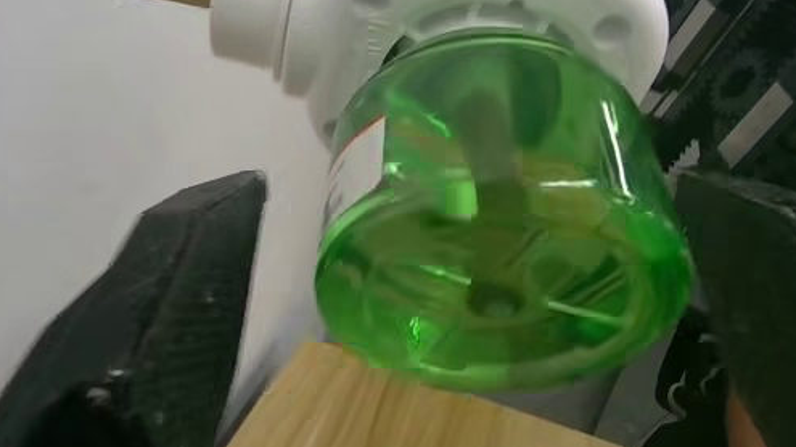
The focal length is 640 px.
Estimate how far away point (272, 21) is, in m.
0.095
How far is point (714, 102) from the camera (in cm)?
12.4
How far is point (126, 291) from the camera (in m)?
0.067
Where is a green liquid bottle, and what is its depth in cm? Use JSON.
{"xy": [504, 250], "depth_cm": 8.0}
